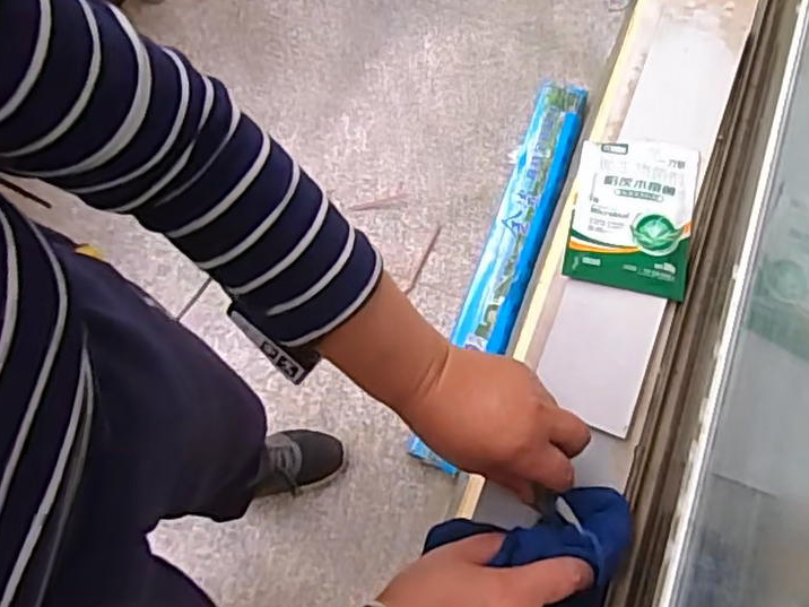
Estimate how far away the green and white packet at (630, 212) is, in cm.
58.6
